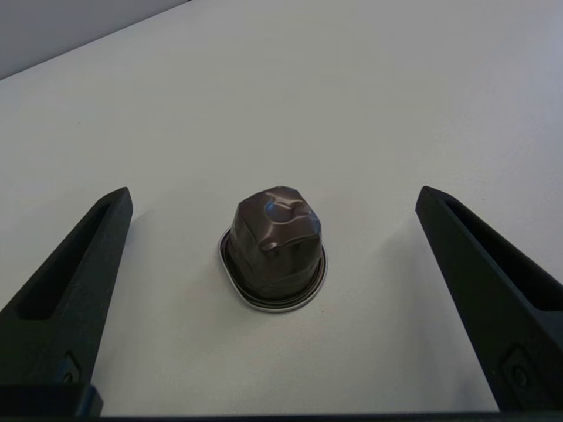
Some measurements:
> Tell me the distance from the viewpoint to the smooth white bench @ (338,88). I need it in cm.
about 19.7 centimetres
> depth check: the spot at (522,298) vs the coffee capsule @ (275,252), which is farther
the coffee capsule @ (275,252)
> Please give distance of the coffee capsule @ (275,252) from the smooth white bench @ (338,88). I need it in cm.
about 12.4 centimetres
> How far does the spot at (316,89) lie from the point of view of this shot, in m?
about 0.195 metres
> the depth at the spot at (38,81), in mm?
about 187 millimetres
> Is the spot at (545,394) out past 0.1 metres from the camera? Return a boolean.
false
